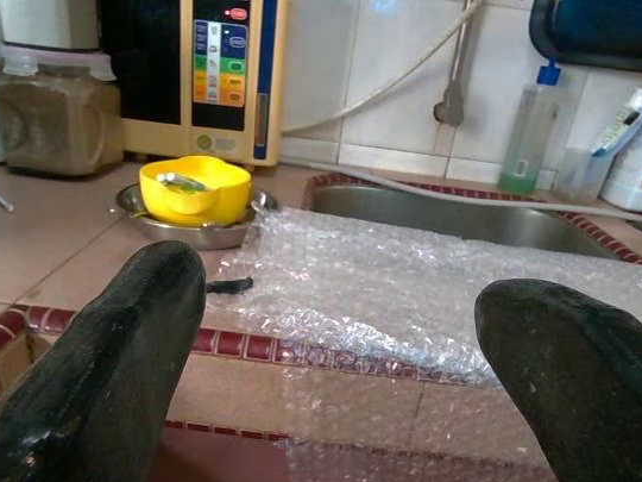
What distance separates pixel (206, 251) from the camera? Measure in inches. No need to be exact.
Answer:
Roughly 17 in from the viewpoint.
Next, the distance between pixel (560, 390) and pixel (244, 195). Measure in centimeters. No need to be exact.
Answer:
I get 42 cm.
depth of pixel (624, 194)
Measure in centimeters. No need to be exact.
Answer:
Estimated at 79 cm.
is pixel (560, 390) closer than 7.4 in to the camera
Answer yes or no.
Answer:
yes
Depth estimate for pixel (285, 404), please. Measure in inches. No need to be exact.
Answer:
13 in or so.
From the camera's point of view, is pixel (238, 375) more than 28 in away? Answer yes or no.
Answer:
no
